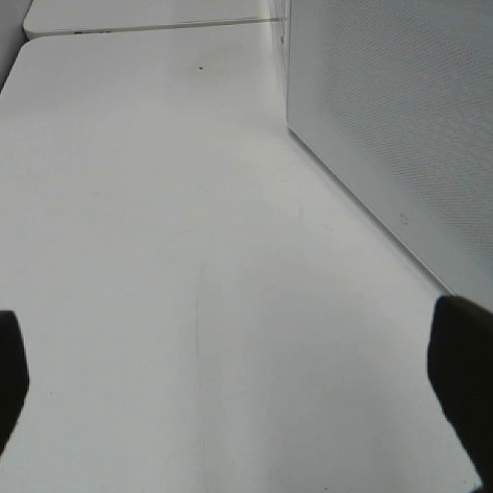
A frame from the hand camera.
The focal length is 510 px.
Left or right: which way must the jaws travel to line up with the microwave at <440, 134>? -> right
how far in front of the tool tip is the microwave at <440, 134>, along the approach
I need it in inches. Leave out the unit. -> 9.4
